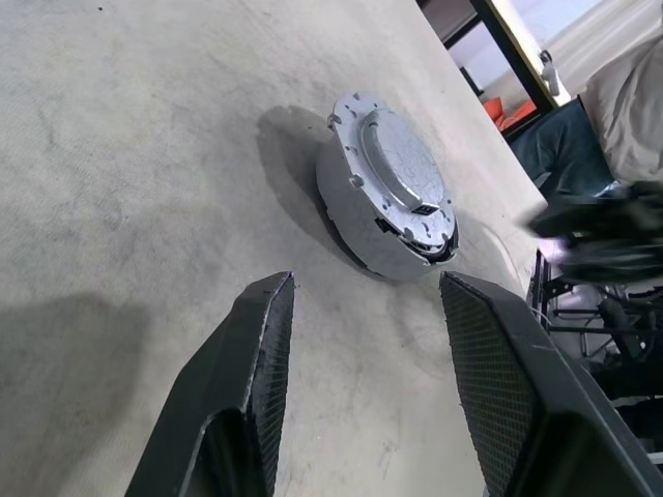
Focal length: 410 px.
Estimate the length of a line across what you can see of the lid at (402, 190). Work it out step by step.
True span ≈ 9.1 cm
Edge pixels: (343, 97), (439, 249)
Span in the image = √((439 - 343)² + (249 - 97)²) = 180 px
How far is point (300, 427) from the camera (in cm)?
12.5
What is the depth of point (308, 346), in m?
0.144
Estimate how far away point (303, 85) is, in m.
0.228
